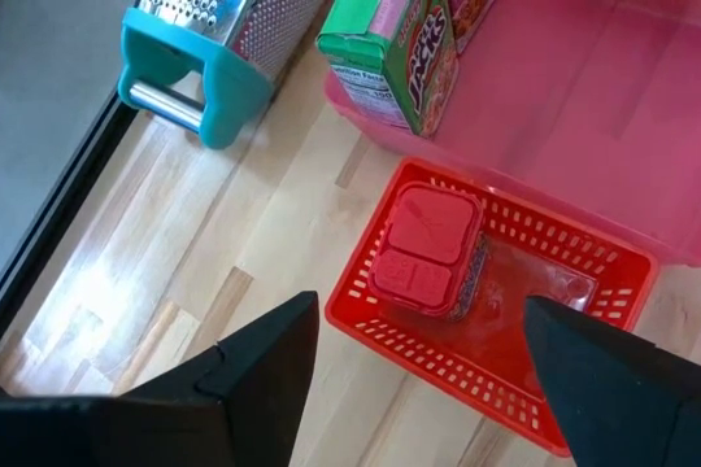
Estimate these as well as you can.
In this image, the depth of the red basket at pixel column 575, row 280 is roughly 269 millimeters.
To center on the red basket at pixel column 575, row 280, the arm must translate right.
Projected onto the approach axis, the distance from the fingertips to the red-lidded jar at pixel column 422, row 249 comes to 104 millimeters.
